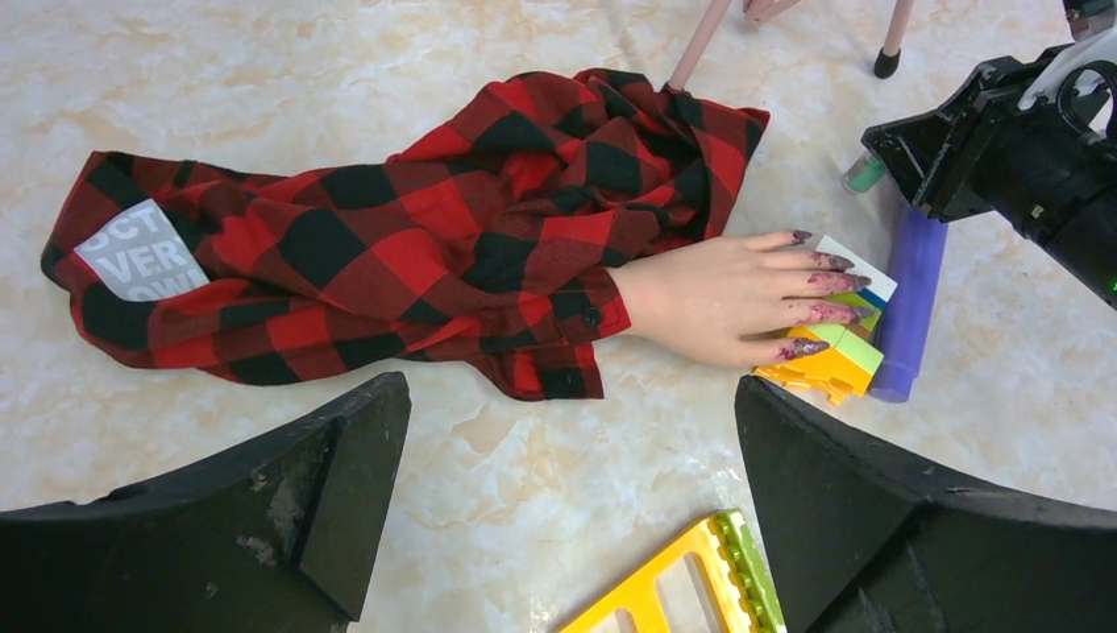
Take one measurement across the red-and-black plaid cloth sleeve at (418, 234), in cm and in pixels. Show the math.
Actual size: about 41.7 cm
Opposite edges: (52, 234), (718, 234)
Apparent size = 718 - 52 = 666 px
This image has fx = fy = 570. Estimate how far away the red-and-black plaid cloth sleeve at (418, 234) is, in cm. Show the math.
Depth = focal length * actual size / apparent size = 570 * 41.7 / 666 = 35.7 cm
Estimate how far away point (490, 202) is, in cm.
38.8
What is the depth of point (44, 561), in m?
0.050
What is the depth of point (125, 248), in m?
0.324
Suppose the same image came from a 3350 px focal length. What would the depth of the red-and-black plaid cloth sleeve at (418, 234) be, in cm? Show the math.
Depth = focal length * actual size / apparent size = 3350 * 41.7 / 666 = 209.8 cm
